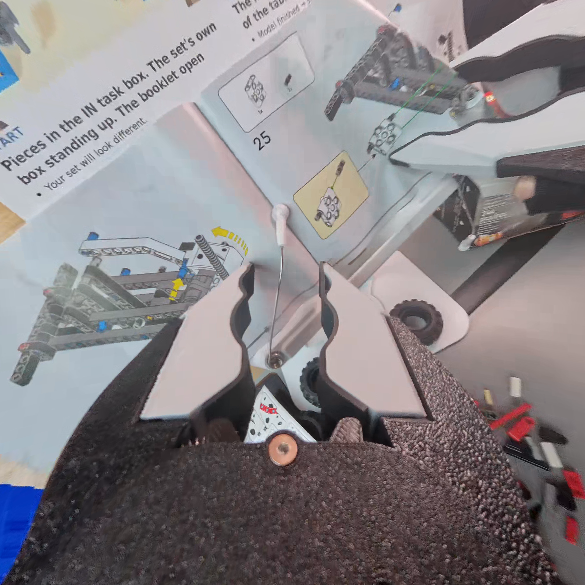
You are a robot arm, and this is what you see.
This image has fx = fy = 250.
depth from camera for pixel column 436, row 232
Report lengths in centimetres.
Approximately 36 centimetres.
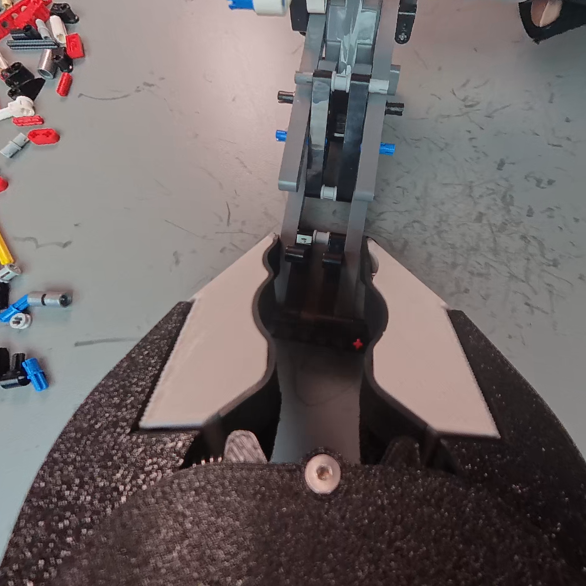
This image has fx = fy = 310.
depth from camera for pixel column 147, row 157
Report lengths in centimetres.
Approximately 18 centimetres.
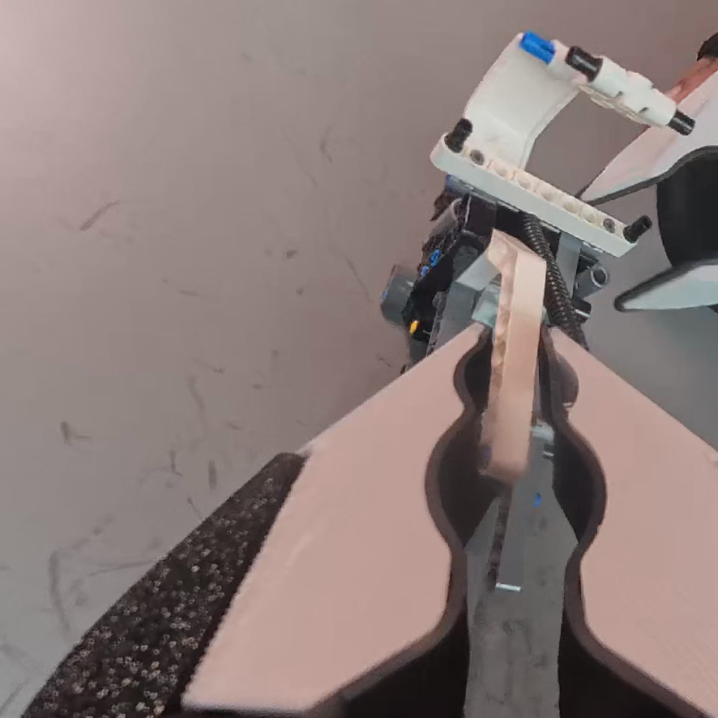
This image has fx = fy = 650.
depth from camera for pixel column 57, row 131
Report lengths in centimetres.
Approximately 23 centimetres.
